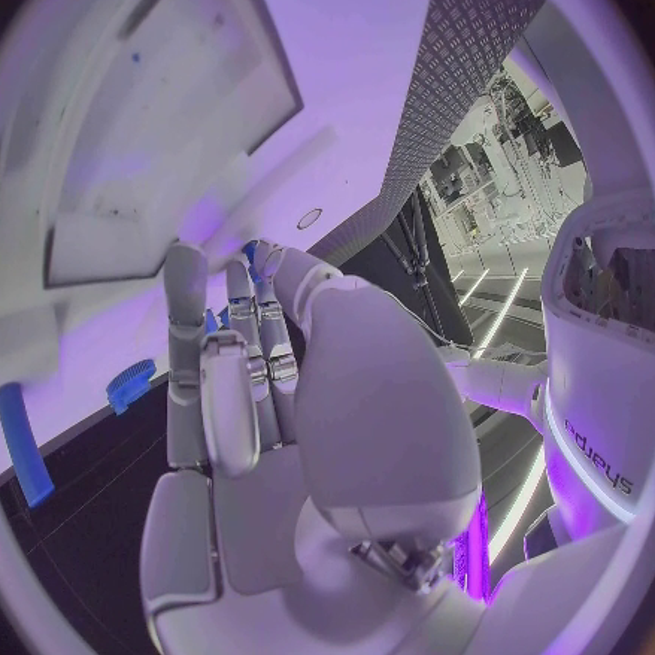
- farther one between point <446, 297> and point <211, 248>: Point <446, 297>.
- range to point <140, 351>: 134 millimeters.
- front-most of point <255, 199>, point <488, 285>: Point <255, 199>.
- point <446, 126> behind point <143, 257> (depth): 90 millimeters.
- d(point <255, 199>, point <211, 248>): 32 millimeters.
